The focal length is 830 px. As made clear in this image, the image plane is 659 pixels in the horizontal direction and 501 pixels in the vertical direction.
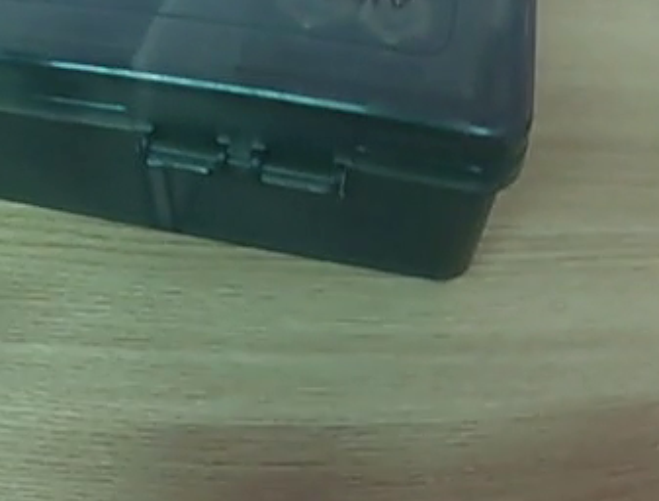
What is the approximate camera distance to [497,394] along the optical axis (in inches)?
7.13

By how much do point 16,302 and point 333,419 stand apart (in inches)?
3.21

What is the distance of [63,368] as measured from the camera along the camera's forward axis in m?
0.180

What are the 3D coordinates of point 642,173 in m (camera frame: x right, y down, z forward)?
(0.088, -0.022, 0.222)

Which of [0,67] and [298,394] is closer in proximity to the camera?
[0,67]

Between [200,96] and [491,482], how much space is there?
99 millimetres

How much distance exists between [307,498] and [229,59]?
0.293 ft

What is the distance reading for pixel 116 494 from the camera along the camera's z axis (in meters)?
0.164

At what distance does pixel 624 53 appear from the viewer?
252mm

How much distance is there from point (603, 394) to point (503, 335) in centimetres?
2.7

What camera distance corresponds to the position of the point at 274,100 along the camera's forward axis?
15.0 cm

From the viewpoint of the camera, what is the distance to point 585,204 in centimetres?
21.5

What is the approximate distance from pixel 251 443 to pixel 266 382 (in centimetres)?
1.5

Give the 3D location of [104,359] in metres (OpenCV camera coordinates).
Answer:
(-0.052, 0.025, 0.182)

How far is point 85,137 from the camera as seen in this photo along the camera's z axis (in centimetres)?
17.0

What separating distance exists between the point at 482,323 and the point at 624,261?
0.145 feet

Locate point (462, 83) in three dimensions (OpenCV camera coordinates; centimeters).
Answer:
(2.5, -3.2, 15.4)

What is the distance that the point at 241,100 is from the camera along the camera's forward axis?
0.152 metres

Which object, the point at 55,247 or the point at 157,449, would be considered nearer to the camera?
the point at 157,449

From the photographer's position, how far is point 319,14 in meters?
0.164
